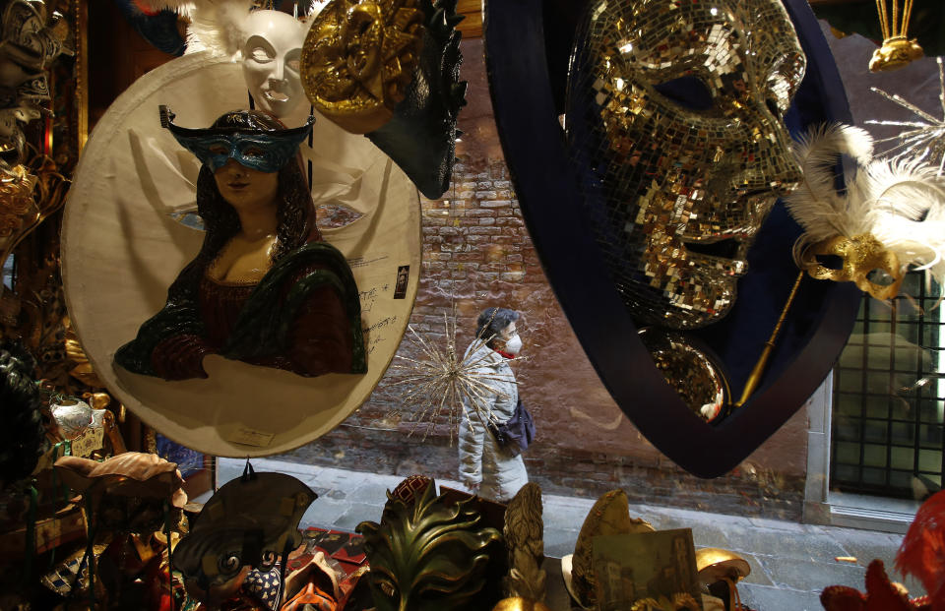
> Distance of the small gold mask at (855, 264) from the lens, in centimeters?
roughly 78.2 centimetres
> In the actual world, the ceramic bust at (253, 265) is how far from the hanging mask at (239, 142), in centimeters?
roughly 17.7 centimetres
> What's the z-distance of the point at (144, 355) from the camera, in centimeters?
roughly 93.9 centimetres
> the camera and the hanging mask at (239, 142) more than 200 centimetres apart? Yes or no?
no
> Determine the distance from the small gold mask at (855, 264) to the gold metallic rod at (769, 346). Use centimeters.
roughly 14.7 centimetres
> Measure the straight-line distance from the point at (728, 335) to the point at (264, 306). Use centimeters.
roughly 64.6 centimetres
